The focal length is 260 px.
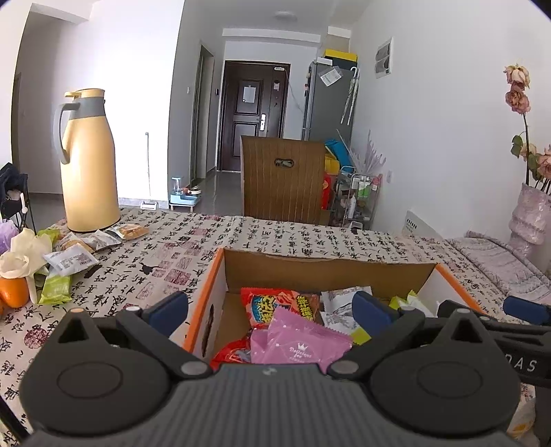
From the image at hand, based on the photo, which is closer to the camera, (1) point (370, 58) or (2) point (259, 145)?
(2) point (259, 145)

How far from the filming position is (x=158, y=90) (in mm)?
2193

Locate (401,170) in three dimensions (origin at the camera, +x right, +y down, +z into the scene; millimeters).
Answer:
(901, -417, 1589)

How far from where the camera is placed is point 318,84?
257.8cm

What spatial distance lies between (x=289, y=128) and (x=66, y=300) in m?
4.581

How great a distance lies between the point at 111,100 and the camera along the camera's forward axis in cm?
218.5

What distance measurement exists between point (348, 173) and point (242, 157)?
133.8 cm

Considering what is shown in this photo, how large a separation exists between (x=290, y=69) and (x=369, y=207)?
3.300 meters

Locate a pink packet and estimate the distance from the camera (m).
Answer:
[298, 344], 0.189 m

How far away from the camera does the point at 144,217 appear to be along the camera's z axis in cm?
57.4

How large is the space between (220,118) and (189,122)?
1.483 m

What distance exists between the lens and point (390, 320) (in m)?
0.094

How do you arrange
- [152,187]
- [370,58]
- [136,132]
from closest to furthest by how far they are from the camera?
[370,58]
[136,132]
[152,187]

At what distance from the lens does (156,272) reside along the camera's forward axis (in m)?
0.380

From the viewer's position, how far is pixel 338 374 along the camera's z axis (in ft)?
0.186

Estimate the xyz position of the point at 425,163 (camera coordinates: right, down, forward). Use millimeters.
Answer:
(905, -394, 1280)

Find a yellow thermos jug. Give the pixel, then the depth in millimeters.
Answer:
(90, 162), 425 millimeters

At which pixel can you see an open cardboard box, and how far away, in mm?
(204, 292), 241 mm

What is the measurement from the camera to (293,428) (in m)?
0.039

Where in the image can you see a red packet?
[276, 304]

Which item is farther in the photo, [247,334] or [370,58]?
[370,58]
